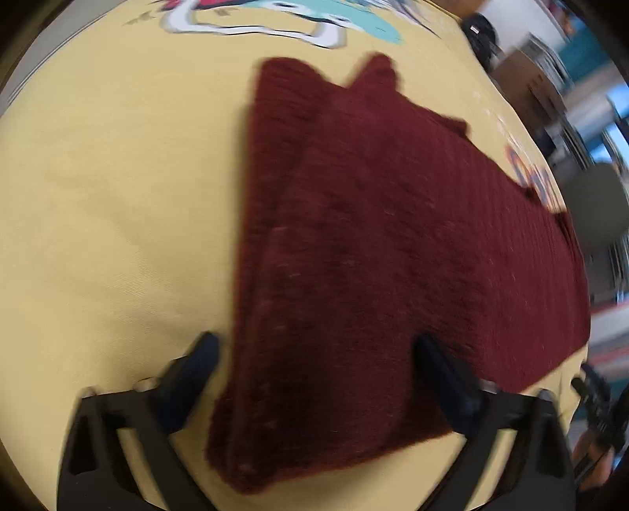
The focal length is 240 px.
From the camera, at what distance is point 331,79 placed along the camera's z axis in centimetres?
17.3

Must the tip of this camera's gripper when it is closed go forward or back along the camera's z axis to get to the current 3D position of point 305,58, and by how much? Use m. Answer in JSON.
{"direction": "forward", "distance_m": 0.044}

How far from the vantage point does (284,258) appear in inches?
4.17

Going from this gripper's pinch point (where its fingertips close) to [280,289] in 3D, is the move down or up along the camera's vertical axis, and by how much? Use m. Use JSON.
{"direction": "up", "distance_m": 0.024}

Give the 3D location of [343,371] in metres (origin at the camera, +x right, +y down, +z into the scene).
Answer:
(0.012, 0.047, 0.099)

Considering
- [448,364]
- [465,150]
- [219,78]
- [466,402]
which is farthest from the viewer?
[465,150]

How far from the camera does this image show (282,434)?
8.7 cm

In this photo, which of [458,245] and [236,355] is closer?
[236,355]

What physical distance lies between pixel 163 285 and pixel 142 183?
6.1cm

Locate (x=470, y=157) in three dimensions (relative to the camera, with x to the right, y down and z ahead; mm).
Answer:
(143, -99, 174)

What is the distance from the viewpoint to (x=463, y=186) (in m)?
0.158

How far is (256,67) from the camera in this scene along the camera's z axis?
151 mm

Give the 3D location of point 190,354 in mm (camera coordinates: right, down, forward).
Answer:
(-52, 37, 86)

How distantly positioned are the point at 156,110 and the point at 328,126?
0.394 feet

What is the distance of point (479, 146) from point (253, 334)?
335 mm

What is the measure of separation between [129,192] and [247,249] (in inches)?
3.14

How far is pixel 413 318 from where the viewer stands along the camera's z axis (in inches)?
4.62

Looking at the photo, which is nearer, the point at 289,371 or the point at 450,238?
the point at 289,371

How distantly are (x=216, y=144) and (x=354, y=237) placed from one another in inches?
3.89

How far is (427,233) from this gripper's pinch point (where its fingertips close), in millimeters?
86

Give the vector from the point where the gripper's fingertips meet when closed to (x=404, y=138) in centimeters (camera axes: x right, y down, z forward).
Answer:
(6.3, -12.4, 1.7)

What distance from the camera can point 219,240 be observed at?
4.48 inches

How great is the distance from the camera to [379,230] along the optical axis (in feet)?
0.405

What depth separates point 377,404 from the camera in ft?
0.327

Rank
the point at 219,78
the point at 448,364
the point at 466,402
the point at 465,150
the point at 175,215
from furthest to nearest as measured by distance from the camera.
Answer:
the point at 465,150, the point at 219,78, the point at 175,215, the point at 448,364, the point at 466,402

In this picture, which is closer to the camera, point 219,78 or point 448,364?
point 448,364

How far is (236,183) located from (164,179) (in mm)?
42
